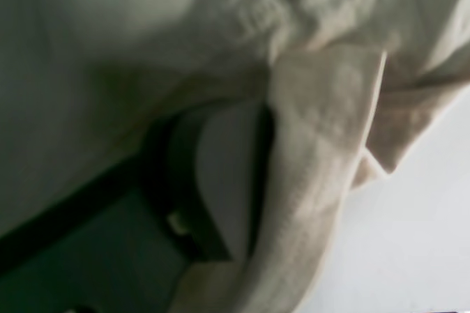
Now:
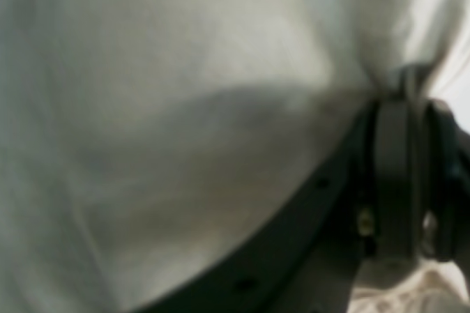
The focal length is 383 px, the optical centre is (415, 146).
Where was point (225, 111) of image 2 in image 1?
out of view
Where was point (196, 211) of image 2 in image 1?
out of view
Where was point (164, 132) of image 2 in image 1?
out of view
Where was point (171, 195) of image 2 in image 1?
out of view
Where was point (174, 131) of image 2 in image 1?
out of view
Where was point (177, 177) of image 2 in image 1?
out of view
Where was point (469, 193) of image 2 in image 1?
on the gripper
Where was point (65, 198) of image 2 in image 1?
out of view
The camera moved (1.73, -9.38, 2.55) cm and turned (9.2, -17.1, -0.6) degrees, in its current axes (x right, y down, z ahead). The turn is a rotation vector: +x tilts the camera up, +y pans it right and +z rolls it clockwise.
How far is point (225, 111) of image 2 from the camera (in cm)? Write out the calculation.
Same point in image 1: out of view, so can't triangulate
Estimated depth ≈ 11.2 cm
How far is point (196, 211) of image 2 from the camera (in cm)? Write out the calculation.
Same point in image 1: out of view, so can't triangulate
Estimated depth ≈ 11.7 cm
